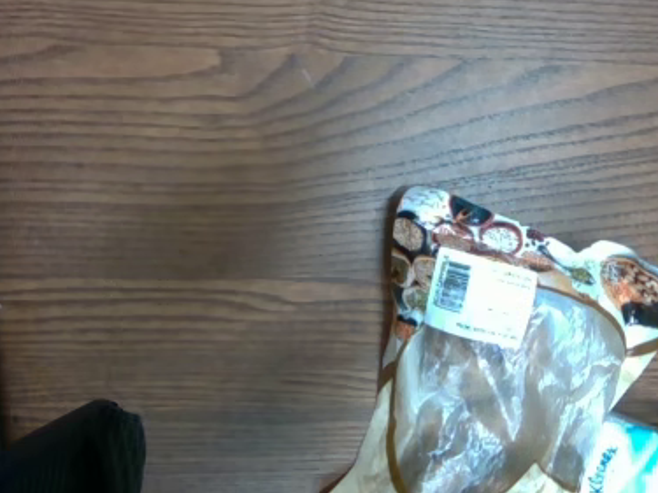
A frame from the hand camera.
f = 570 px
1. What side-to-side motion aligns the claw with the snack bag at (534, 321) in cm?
Right: 6.1 cm
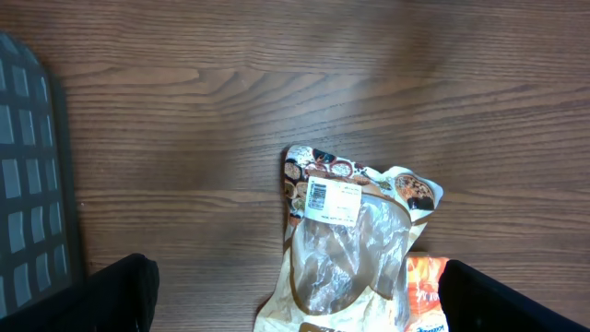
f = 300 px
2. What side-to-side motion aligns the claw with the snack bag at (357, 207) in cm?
Right: 5.5 cm
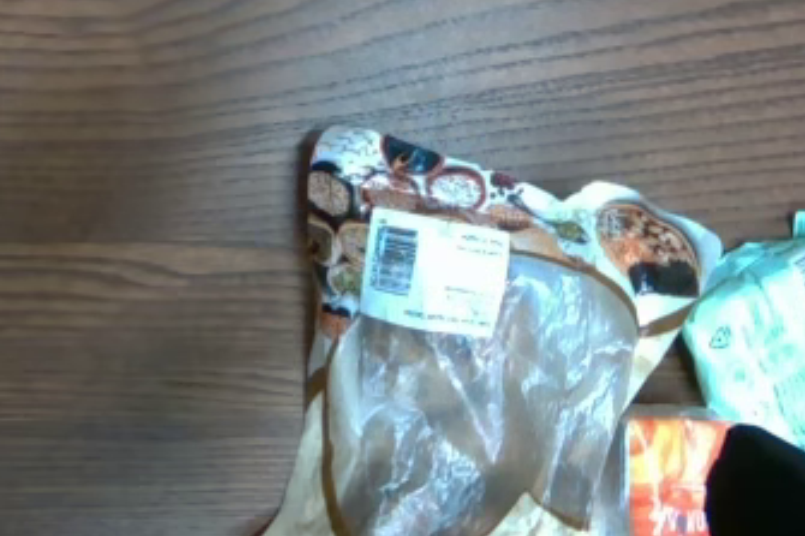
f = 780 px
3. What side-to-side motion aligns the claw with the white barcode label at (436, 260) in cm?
Right: 3.5 cm
